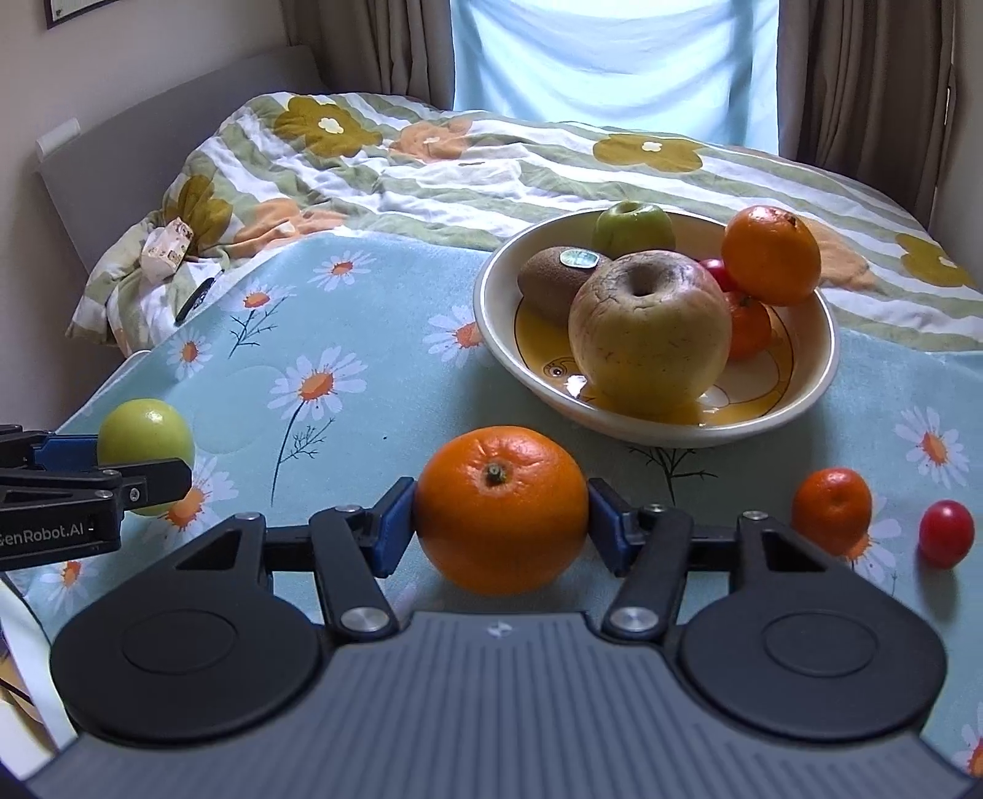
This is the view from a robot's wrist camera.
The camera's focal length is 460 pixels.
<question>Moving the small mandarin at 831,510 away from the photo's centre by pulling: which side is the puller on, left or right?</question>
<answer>right</answer>
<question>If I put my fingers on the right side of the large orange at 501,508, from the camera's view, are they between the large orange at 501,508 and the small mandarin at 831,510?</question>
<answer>yes</answer>
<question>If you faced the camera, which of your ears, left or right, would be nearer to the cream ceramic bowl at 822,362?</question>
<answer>left</answer>
